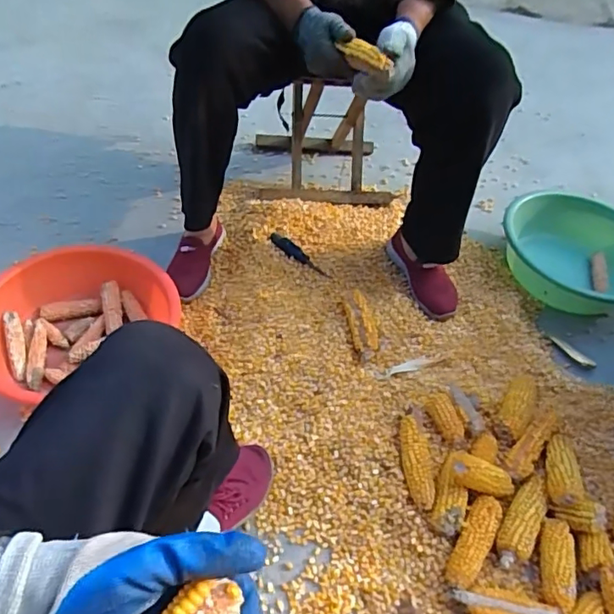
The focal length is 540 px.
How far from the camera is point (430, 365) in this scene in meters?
1.023

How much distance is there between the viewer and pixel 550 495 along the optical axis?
0.837 m

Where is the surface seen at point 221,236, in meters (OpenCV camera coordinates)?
(-0.189, -0.155, 1.182)

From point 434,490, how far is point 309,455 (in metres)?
0.200

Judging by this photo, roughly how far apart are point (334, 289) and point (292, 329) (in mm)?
146

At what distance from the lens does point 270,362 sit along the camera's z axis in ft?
3.201

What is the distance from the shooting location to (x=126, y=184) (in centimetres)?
133.3

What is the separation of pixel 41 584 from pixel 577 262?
1272mm

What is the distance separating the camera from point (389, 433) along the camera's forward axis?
91.0 cm

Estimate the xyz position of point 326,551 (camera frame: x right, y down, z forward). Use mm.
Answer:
(29, 366, 800)

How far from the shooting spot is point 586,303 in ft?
3.851

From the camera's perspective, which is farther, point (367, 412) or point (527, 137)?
point (527, 137)

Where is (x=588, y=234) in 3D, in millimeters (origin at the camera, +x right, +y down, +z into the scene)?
(653, -169, 1281)

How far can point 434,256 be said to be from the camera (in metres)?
1.098

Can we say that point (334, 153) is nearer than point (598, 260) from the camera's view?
No

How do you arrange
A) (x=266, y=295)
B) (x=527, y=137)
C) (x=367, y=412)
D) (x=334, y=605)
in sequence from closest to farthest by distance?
(x=334, y=605) → (x=367, y=412) → (x=266, y=295) → (x=527, y=137)

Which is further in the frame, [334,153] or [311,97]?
[334,153]

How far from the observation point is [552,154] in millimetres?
1615

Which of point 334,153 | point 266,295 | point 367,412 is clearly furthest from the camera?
point 334,153

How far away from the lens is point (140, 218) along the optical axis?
123.8 cm

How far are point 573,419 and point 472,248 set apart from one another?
46.5 centimetres

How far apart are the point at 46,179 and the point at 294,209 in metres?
0.627

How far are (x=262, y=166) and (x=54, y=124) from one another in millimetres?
612
